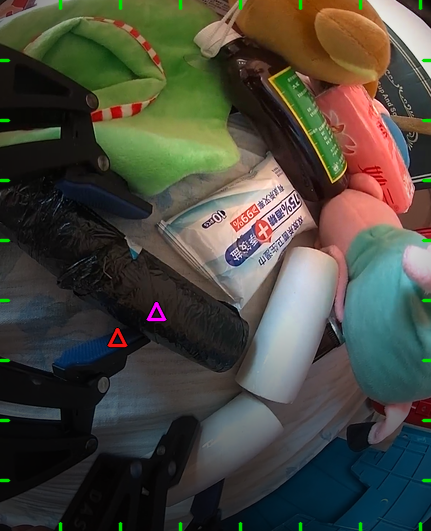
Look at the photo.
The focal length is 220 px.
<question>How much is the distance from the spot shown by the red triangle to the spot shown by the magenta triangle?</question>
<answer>Somewhere around 1.0 inches.</answer>
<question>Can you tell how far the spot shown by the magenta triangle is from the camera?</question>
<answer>I'd say 3.7 inches.</answer>
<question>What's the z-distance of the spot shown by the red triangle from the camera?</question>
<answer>Roughly 3.7 inches.</answer>
